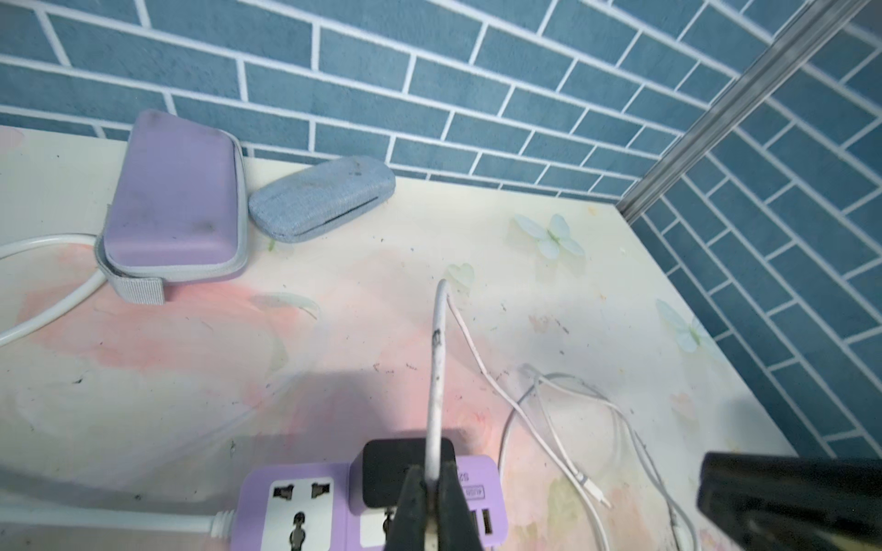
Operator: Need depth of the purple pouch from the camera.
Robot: 21.3cm
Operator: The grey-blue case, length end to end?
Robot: 15.4cm
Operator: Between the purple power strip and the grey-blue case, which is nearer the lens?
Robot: the purple power strip
